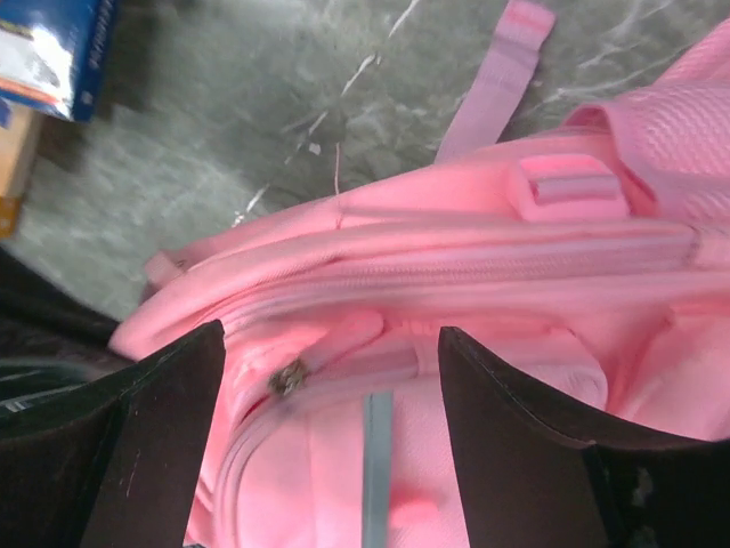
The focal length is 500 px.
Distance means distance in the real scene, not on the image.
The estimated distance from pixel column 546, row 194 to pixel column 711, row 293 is 6 cm.
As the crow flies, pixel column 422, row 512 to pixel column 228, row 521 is 7 cm.
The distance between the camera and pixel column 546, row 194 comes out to 16 cm.
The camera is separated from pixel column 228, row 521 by 18 cm.
